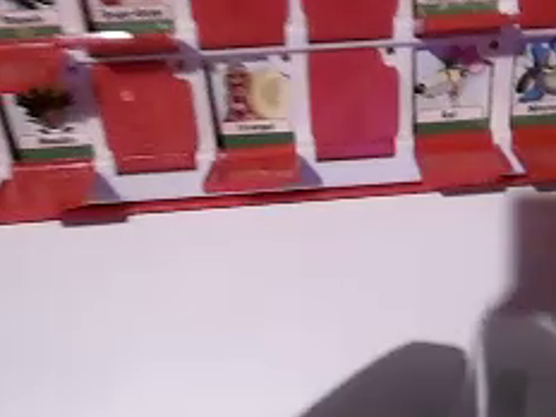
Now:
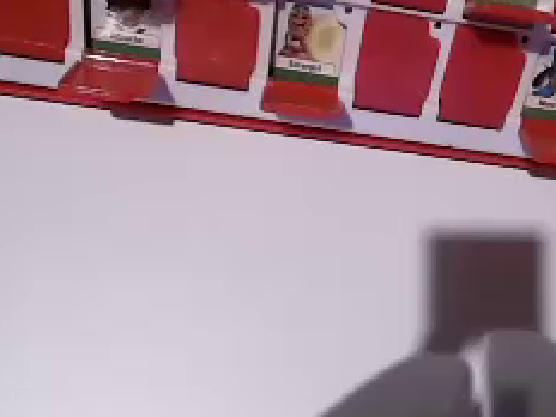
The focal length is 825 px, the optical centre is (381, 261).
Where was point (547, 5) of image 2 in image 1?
[510, 2]
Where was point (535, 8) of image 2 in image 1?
[497, 8]
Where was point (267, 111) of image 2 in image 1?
[223, 185]
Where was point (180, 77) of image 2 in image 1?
[121, 170]
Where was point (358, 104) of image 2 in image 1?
[322, 156]
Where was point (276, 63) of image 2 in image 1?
[223, 131]
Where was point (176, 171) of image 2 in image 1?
[143, 272]
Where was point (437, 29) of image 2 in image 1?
[390, 56]
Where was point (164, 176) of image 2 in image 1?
[131, 280]
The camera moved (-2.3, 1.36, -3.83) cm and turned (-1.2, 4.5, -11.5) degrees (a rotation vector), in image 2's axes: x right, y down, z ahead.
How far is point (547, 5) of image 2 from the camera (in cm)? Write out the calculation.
Same point in image 1: (510, 2)
Lens distortion: small
With the camera's turn undone = (510, 2) rotated by (1.2, -4.5, 11.5) degrees = (496, 11)
Disparity in x = 496 − 547 = -51 px
Pixels from centre = 496 − 381 = 115 px
Depth = (focal length × move right − pixels from centre × move ahead) ÷ disparity = (825 × (-2.3) − 115 × (-3.83)) ÷ (-51) = (-1897.5 − (-440.45)) ÷ (-51) = -1457.05 ÷ (-51) = 28.6 cm
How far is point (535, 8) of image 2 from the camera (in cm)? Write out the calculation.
Same point in image 1: (497, 8)
Lens distortion: small
With the camera's turn undone = (497, 8) rotated by (1.2, -4.5, 11.5) degrees = (482, 14)
Disparity in x = 482 − 535 = -53 px
Pixels from centre = 482 − 381 = 101 px
Depth = (focal length × move right − pixels from centre × move ahead) ÷ disparity = (825 × (-2.3) − 101 × (-3.83)) ÷ (-53) = (-1897.5 − (-386.83)) ÷ (-53) = -1510.67 ÷ (-53) = 28.5 cm
